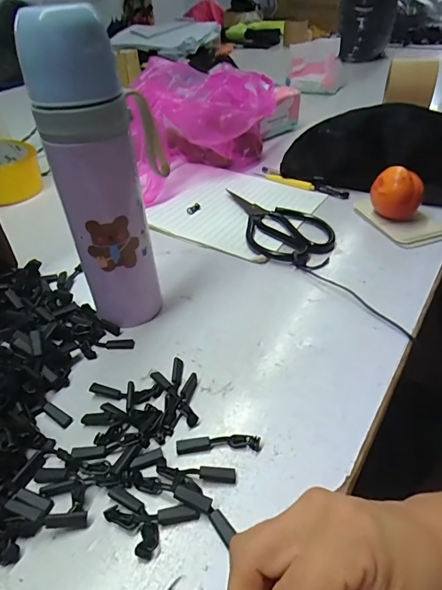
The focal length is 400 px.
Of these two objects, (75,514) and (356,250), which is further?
(356,250)

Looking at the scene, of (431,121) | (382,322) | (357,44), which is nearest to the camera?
(382,322)

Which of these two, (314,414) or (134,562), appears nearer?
(134,562)

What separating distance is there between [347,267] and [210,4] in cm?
199.4

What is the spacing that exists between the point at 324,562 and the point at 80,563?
0.493 feet

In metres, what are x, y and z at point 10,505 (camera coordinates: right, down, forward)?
(-0.131, 0.131, 0.249)

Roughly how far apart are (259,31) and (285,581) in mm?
1776

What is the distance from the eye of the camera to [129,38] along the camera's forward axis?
1190 millimetres

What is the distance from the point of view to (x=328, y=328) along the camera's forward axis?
0.368m

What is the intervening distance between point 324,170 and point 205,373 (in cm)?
37.6

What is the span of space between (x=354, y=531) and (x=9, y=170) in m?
0.591

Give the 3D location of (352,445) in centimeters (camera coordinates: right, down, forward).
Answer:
(9.1, 10.4, 28.0)

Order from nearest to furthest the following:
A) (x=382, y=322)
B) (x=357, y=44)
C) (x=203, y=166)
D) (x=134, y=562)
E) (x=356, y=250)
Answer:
1. (x=134, y=562)
2. (x=382, y=322)
3. (x=356, y=250)
4. (x=203, y=166)
5. (x=357, y=44)

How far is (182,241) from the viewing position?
0.482 meters

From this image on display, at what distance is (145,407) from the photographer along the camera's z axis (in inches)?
11.91

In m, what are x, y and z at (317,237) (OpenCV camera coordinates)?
(0.116, -0.069, 0.482)

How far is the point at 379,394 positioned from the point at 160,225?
32.4 cm

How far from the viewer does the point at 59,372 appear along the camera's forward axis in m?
0.328

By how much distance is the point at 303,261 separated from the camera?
43.6 centimetres

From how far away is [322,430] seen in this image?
29.1 centimetres

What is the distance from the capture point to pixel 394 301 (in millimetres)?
385

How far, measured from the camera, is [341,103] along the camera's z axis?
98.0cm
